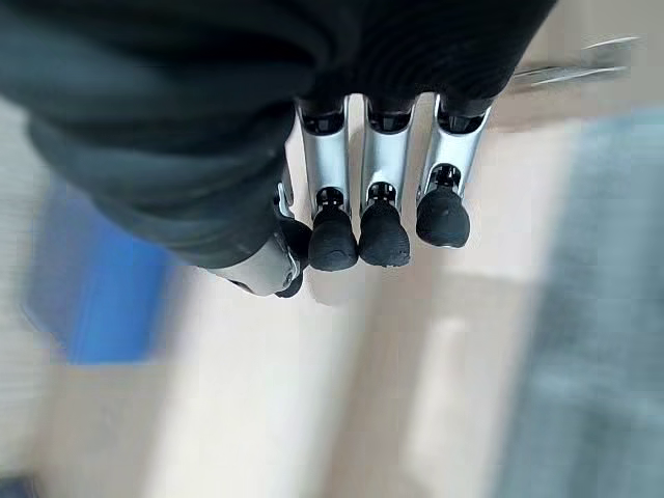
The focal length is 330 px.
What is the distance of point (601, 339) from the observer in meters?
0.439

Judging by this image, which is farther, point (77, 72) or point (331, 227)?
point (331, 227)

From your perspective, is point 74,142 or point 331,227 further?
point 331,227

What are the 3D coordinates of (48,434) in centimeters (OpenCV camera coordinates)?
(-27.9, 17.8, 34.0)

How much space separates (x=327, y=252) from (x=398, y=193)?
0.139 ft

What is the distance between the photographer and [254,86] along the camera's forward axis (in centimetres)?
4.7

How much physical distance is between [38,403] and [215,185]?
41.5cm

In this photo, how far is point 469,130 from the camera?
0.374 feet

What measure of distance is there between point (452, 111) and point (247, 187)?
78 millimetres

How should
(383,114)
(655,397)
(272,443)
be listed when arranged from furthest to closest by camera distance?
(655,397)
(272,443)
(383,114)

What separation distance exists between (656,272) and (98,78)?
0.598 metres

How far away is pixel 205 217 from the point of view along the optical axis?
61mm

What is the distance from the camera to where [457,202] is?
124mm

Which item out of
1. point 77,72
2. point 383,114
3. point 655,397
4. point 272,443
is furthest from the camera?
point 655,397

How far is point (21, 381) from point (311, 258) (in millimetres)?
371

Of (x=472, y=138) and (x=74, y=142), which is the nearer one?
(x=74, y=142)

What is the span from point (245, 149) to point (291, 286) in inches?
2.90

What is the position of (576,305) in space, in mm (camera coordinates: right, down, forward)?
(367, 59, 461)

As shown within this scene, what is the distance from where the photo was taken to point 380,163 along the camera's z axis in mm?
126

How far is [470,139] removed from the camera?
0.118 meters

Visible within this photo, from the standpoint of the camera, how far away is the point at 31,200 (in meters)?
0.313

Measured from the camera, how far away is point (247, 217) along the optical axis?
69 mm

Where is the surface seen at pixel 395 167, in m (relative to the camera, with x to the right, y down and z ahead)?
(0.031, -0.038, 0.128)
